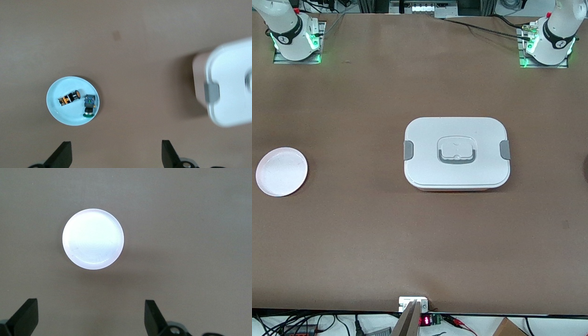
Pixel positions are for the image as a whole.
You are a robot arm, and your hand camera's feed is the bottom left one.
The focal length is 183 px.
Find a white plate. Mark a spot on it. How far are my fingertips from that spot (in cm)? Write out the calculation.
Where the fingertips would meet: at (92, 304), depth ~ 16.4 cm
White plate: at (93, 238), depth ~ 56.4 cm
Forward = object depth - fingertip depth = 56.4 - 16.4 = 40.0 cm
Right of the fingertips ~ -2.4 cm
Down from the fingertips ~ -5.7 cm
Distance = sqrt(forward**2 + right**2 + down**2) = sqrt(40.0**2 + (-2.4)**2 + (-5.7)**2) = 40.5 cm
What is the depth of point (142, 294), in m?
0.589
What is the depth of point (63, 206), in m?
0.555
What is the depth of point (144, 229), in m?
0.564
